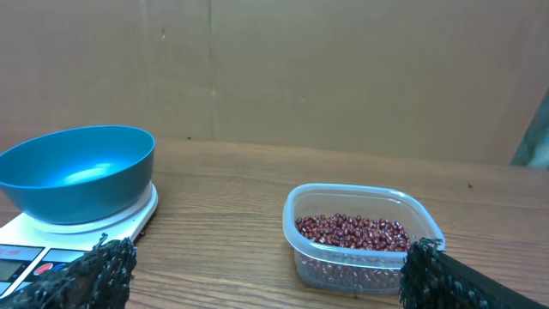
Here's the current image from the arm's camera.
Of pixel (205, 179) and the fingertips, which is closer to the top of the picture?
Pixel (205, 179) is closer to the top edge than the fingertips.
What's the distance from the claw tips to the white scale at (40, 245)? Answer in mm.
I'd put it at 335 mm.
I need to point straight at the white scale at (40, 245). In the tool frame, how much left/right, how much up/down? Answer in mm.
Move the gripper 255 mm left and 146 mm down.
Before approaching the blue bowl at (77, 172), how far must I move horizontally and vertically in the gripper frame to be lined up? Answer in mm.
The sideways and vertical offset from the gripper's axis to the blue bowl at (77, 172) is 279 mm left and 116 mm down.
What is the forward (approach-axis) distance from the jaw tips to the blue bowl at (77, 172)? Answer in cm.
27.2 cm or so.
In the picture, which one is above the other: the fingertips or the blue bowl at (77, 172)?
The blue bowl at (77, 172) appears above the fingertips in the picture.
